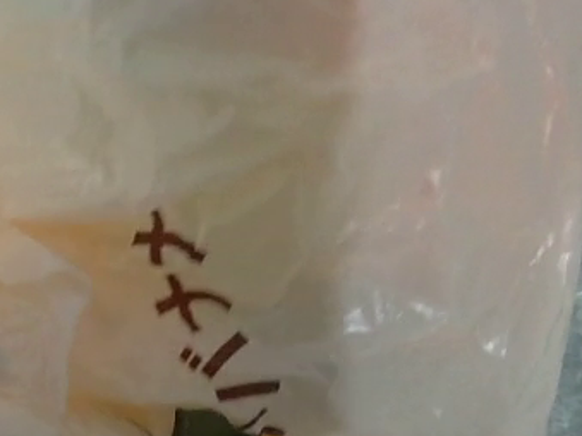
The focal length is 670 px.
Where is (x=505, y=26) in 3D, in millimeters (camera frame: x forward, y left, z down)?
(224, -66, -59)

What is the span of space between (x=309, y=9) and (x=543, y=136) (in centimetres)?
8.4

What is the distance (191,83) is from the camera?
0.677ft

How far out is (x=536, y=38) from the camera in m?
0.23

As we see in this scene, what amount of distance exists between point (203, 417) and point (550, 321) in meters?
0.16

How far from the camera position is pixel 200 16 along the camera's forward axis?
0.21 meters

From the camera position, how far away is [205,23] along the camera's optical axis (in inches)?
8.37

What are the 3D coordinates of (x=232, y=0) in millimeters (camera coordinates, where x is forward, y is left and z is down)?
(214, 19, -67)

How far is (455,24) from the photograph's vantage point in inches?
8.69

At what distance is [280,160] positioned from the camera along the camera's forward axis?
20.2cm

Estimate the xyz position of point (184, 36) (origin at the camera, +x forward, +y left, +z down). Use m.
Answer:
(0.211, 0.033, -0.056)

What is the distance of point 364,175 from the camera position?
0.21m

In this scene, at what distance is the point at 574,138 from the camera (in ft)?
0.75

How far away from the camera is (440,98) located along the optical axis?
8.57 inches

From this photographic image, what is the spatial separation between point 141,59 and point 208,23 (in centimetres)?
2.4

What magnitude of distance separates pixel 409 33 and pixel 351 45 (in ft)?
0.06

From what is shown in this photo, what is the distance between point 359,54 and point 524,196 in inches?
2.71
